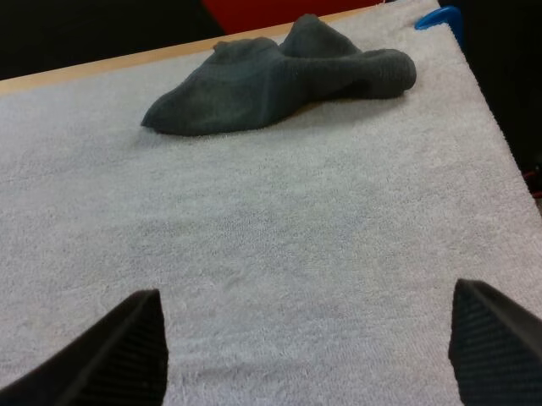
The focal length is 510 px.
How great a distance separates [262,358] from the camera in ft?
1.158

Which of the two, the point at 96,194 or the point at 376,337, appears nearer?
the point at 376,337

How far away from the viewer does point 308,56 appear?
0.573 metres

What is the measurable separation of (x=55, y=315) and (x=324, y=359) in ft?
0.734

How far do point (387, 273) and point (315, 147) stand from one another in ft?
0.533

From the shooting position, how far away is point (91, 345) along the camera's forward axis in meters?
0.087

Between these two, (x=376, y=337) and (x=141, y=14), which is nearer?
(x=376, y=337)

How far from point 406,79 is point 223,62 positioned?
20.5 centimetres

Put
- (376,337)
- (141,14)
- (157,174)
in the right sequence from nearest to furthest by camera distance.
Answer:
(376,337) < (157,174) < (141,14)

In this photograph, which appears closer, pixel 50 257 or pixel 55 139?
pixel 50 257

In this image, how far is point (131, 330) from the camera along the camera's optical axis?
3.75 inches

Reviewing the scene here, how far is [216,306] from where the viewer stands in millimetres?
391

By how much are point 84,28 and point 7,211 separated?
1.637 ft

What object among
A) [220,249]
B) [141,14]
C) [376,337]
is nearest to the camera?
[376,337]

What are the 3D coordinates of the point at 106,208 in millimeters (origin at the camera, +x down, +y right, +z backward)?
(-2, -164, -497)

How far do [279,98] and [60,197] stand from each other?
0.241 meters

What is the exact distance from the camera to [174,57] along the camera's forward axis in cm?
66.2

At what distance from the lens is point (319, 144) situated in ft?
1.625

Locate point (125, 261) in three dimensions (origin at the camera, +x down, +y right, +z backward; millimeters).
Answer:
(44, -129, -443)

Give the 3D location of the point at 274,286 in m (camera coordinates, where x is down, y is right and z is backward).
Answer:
(0.057, -0.002, -0.392)

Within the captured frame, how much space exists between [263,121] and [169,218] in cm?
14.3

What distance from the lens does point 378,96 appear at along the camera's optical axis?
51.8cm

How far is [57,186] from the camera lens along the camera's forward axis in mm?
536
